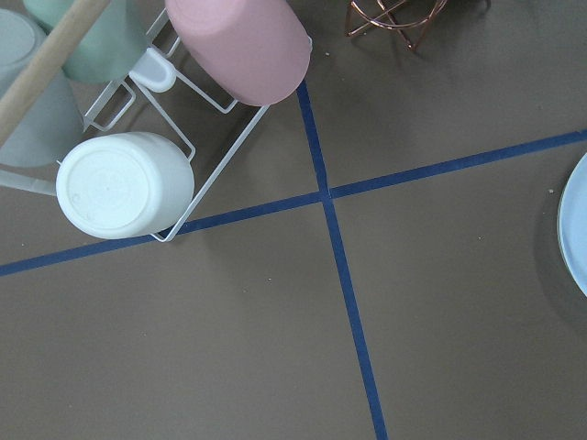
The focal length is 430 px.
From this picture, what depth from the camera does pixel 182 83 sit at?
39.8 centimetres

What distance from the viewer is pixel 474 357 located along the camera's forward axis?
14.96 inches

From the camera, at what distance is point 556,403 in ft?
1.23

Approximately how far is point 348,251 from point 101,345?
245 mm

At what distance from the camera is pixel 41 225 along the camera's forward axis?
0.40 meters

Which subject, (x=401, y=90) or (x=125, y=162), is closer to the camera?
(x=125, y=162)

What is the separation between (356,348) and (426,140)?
0.20m

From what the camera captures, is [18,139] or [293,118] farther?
[293,118]

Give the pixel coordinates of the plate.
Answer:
(579, 229)

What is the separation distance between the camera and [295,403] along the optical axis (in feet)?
1.27

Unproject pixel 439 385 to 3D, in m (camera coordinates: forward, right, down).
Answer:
(0.381, 0.130, 0.146)

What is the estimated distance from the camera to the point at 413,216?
1.266ft

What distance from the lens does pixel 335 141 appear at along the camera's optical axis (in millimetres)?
391

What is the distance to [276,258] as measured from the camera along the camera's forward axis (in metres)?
0.39

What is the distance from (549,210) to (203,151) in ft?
1.04

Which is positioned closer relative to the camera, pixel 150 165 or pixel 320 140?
pixel 150 165

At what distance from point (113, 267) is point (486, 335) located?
345 millimetres

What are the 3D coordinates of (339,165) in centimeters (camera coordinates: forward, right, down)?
(39.0, 4.2, -5.2)
